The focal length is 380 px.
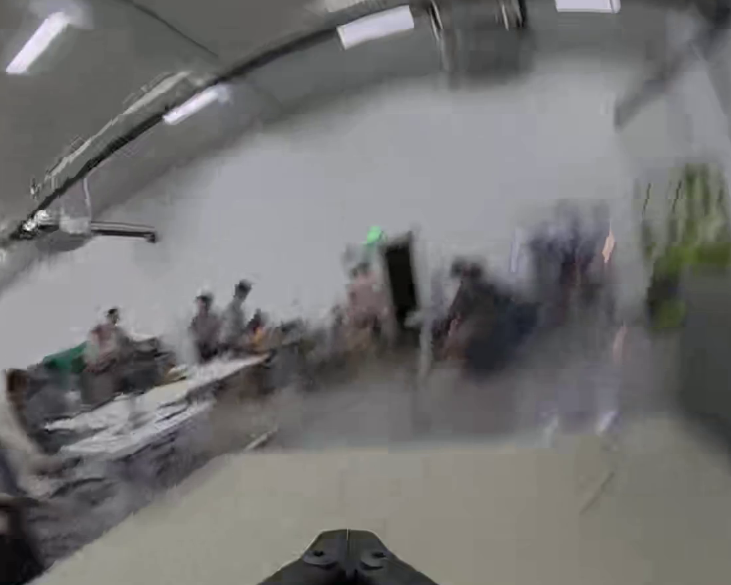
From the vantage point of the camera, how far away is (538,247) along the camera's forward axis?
668.4 centimetres

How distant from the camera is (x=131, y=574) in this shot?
2.253 ft

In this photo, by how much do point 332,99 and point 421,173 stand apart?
2.594 m

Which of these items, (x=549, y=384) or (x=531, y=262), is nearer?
(x=549, y=384)

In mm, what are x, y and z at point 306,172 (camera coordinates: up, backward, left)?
(2564, -7773, 1215)

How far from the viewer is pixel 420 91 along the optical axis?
23.528 ft

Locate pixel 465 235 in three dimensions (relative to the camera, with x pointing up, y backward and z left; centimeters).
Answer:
(112.0, -701.6, -187.8)

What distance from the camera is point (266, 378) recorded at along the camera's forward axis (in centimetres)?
565.3

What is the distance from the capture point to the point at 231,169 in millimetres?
8215

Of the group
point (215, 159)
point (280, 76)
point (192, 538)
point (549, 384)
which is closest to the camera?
point (192, 538)

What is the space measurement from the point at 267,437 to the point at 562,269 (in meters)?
5.952

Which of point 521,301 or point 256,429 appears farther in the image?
point 521,301

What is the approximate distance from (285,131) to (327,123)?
3.154 feet

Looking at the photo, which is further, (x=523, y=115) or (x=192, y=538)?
(x=523, y=115)

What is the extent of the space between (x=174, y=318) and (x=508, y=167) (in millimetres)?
8243

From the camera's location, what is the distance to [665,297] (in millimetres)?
4424

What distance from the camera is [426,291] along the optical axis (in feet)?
23.593

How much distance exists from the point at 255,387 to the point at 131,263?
587.1 centimetres

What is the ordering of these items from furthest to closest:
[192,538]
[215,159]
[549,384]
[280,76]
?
[215,159] → [280,76] → [549,384] → [192,538]

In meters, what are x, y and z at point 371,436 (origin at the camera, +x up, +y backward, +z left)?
(-1.264, -3.157, -0.058)

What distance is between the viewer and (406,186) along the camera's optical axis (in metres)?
7.277

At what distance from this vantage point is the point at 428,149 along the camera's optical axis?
7168 millimetres

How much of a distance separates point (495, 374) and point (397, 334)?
9.549 ft
